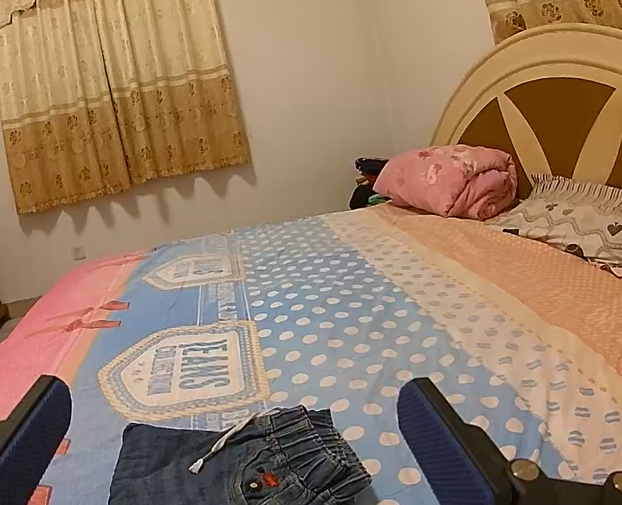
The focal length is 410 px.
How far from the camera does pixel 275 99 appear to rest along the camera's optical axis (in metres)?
2.418

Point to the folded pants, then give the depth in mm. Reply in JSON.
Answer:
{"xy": [228, 485], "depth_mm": 439}

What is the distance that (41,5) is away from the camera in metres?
1.819

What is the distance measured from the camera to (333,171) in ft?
8.596

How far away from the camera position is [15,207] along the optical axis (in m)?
2.152

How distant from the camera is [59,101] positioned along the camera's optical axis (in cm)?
202.5

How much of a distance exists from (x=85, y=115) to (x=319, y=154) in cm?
147.1

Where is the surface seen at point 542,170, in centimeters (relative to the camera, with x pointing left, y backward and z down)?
(-92.0, -140.0, -31.5)

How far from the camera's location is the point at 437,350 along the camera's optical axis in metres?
0.750

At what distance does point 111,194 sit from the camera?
7.589 feet

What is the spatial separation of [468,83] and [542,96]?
47.5 centimetres

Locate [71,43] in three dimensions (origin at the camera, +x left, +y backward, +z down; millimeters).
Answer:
(1390, -1955, -1311)

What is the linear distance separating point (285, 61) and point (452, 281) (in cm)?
190.0

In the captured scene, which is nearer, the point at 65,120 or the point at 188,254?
the point at 188,254

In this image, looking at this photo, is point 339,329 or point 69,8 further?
point 69,8

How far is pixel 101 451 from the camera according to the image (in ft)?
1.784

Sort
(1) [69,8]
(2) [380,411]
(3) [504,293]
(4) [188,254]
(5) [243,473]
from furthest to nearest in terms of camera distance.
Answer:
(1) [69,8], (4) [188,254], (3) [504,293], (2) [380,411], (5) [243,473]

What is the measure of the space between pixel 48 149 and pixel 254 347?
208.7 cm
